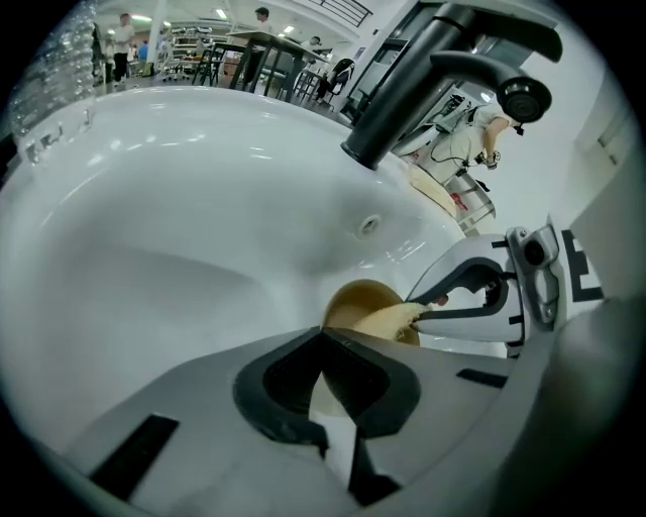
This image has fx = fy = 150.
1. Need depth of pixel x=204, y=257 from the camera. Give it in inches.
3.5 inches
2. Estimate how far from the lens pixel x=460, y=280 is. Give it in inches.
4.4 inches
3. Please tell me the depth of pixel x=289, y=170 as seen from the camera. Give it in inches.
3.8 inches
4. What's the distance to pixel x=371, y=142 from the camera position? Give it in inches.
4.6 inches
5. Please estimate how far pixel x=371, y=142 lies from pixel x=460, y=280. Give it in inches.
5.9 inches
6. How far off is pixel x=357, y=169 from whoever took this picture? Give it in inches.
5.1 inches
